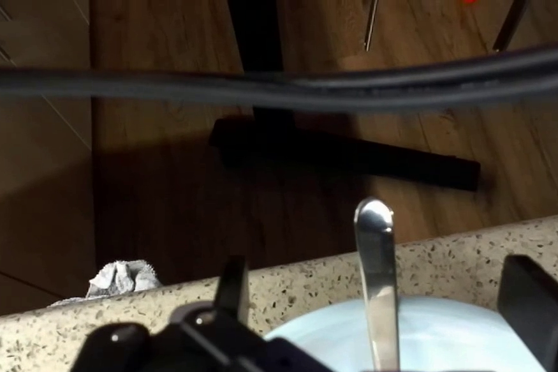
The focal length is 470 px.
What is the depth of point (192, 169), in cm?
122.3
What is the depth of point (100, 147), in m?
1.241
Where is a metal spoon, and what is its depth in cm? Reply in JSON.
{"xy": [380, 281], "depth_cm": 16.6}
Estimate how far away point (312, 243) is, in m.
1.143
